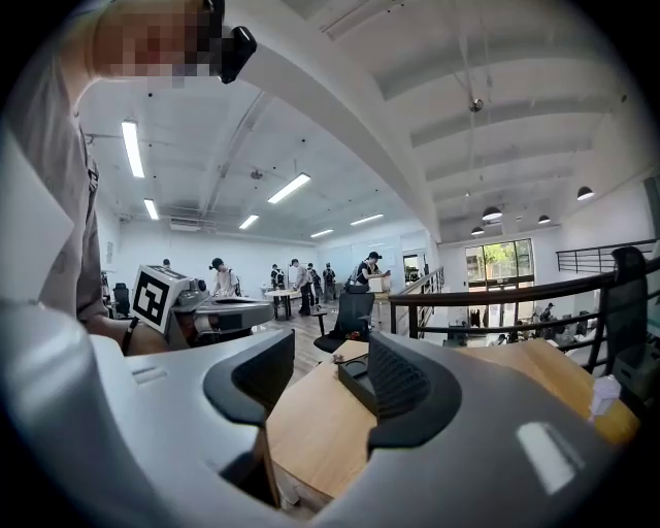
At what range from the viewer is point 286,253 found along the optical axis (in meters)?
6.722

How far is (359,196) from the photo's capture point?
5.167 meters

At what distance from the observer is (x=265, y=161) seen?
297.3cm

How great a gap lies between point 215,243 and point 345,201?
497.5 cm

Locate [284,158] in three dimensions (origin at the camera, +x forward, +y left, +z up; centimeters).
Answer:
(300.7, 105.1, 222.5)

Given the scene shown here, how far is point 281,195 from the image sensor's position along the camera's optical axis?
299.0cm

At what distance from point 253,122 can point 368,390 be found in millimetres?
3136

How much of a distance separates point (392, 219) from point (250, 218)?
5070 mm

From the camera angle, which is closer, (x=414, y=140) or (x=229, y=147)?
(x=229, y=147)

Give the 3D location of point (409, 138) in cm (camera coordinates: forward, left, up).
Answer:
(261.1, -165.2, 255.5)

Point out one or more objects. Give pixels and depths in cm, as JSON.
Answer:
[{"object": "black box", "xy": [357, 372], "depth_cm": 52.4}]

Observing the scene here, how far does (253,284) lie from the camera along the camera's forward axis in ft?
18.428

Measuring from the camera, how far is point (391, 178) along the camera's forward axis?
60.64 inches

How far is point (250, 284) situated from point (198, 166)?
4.309 meters

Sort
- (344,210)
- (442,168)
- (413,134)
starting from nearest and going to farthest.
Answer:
1. (413,134)
2. (442,168)
3. (344,210)

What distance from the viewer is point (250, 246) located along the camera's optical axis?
5.691m

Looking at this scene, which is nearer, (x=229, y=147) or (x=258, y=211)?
(x=229, y=147)

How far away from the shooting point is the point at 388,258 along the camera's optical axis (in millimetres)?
5757
